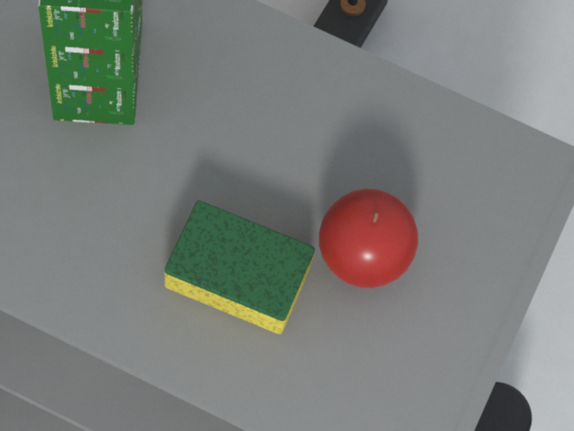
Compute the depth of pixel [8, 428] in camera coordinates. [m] 1.521 m
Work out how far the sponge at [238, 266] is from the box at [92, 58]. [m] 0.176 m
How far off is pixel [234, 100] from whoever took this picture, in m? 1.166 m
